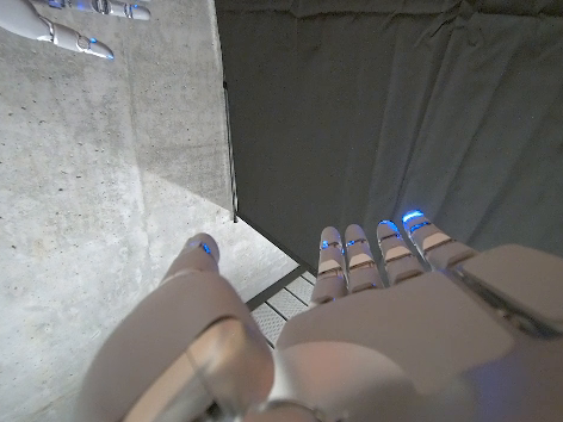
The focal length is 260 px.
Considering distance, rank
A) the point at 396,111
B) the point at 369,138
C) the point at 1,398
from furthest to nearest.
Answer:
the point at 1,398
the point at 369,138
the point at 396,111

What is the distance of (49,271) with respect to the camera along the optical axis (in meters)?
0.90

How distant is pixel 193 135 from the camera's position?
3.546 ft

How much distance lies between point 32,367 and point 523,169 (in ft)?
5.14

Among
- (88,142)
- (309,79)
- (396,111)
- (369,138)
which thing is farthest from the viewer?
(88,142)

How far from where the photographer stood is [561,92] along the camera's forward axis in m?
0.42

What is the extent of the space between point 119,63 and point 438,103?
88.6 centimetres

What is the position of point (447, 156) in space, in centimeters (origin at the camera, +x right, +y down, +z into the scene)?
(36.8, -10.9, 57.1)

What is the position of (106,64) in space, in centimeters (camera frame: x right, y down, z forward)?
(-50.8, -39.1, 81.6)

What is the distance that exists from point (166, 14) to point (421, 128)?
32.76 inches

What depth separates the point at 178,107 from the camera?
1003 mm

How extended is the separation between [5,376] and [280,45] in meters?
1.36

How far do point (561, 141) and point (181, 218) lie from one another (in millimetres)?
1187

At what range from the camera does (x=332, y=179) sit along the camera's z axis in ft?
2.71

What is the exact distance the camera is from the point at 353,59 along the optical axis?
0.65 metres

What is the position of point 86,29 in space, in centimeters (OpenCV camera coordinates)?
(-52.3, -44.8, 75.8)

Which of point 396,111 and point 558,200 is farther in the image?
point 396,111

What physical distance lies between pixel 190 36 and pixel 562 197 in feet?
3.57

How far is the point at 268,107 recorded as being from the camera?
92.2 centimetres

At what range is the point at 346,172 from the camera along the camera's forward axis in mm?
776

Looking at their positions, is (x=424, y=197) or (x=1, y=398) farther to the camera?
(x=1, y=398)

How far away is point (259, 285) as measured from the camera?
186.5cm

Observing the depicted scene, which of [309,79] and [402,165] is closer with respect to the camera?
[402,165]
